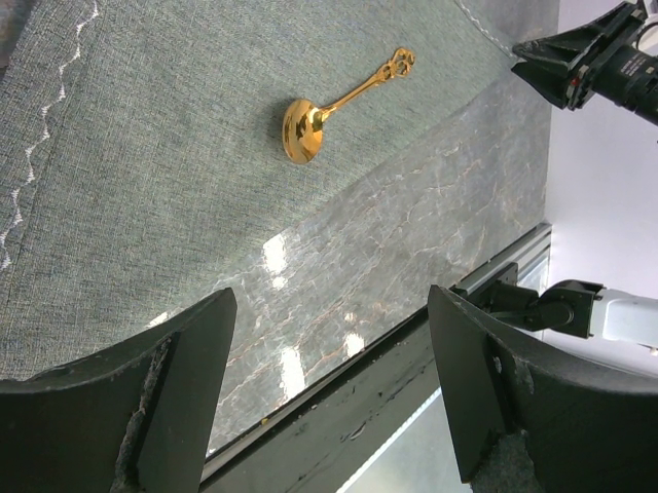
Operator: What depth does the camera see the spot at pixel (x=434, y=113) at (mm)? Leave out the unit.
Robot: 443
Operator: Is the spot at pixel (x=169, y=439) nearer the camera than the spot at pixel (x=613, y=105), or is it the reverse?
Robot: spot at pixel (x=169, y=439)
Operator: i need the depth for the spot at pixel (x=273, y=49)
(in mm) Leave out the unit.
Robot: 281
